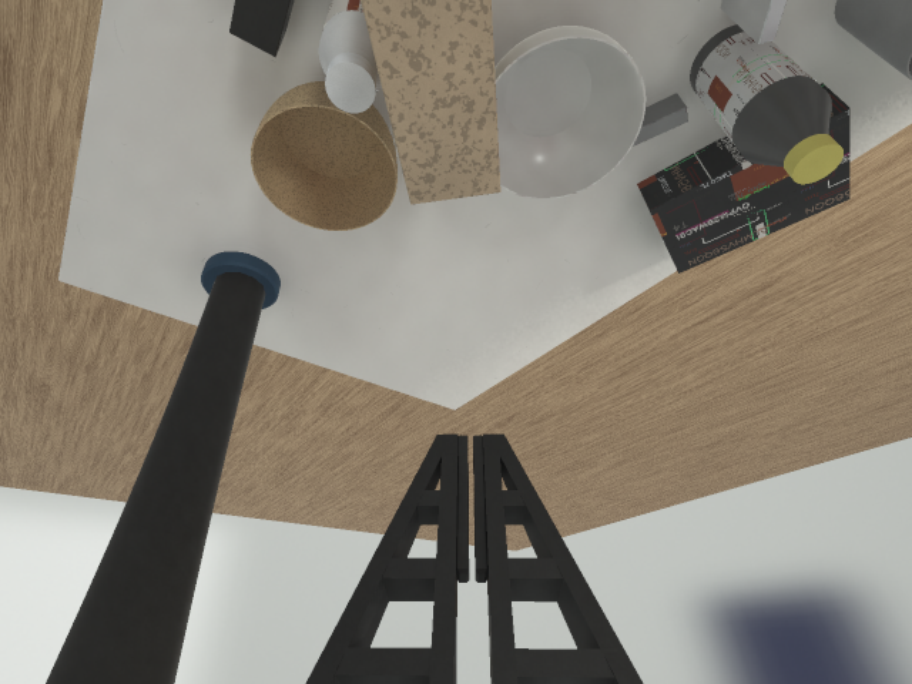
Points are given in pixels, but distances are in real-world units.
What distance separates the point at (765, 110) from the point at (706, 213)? ~16.1 cm
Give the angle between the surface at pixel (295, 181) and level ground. ~75°
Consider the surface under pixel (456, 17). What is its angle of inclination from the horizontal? ~0°
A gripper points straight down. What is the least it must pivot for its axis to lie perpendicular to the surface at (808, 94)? ~62°
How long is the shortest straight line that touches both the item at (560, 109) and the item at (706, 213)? ~8.4 cm
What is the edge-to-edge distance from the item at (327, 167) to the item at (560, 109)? ~7.1 cm
